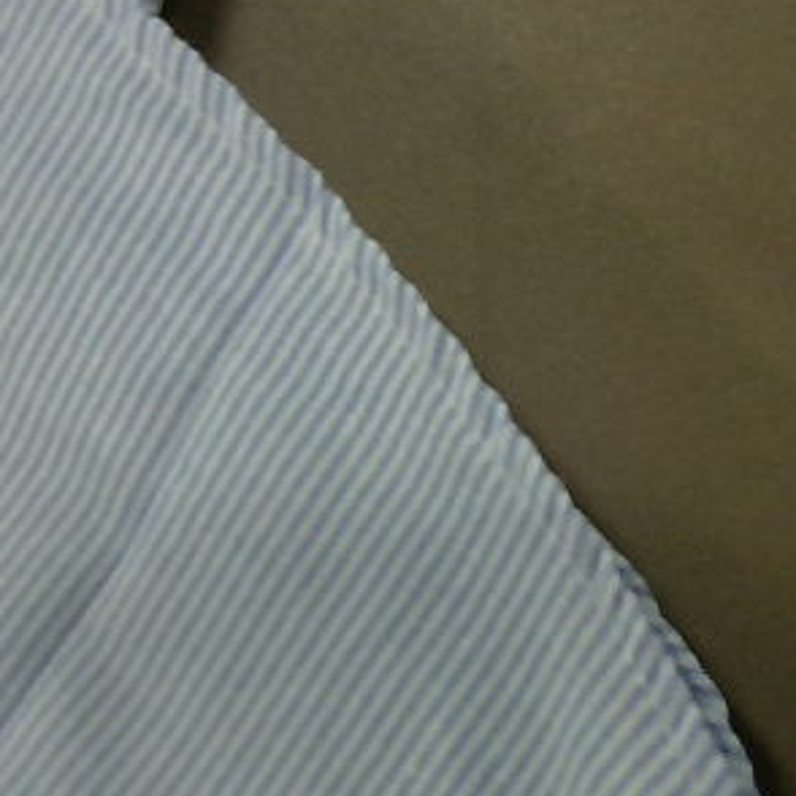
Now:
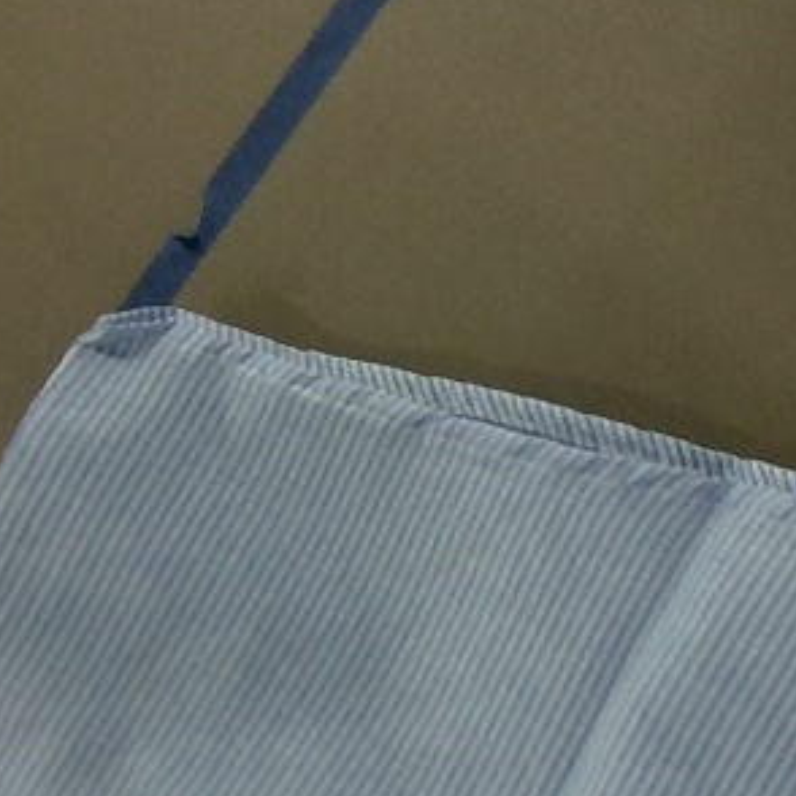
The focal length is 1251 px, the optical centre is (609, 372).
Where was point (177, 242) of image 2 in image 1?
out of view
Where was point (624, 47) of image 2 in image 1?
out of view
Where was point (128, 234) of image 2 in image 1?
out of view
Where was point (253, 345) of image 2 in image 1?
out of view
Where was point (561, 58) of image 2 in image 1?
out of view
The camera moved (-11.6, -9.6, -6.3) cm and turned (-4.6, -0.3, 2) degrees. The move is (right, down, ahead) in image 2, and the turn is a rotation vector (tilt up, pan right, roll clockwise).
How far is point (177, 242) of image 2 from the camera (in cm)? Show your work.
In image 1: out of view, so can't triangulate
Depth ~ 28.5 cm
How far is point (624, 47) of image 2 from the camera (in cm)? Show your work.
In image 1: out of view, so can't triangulate
Depth ~ 26.6 cm
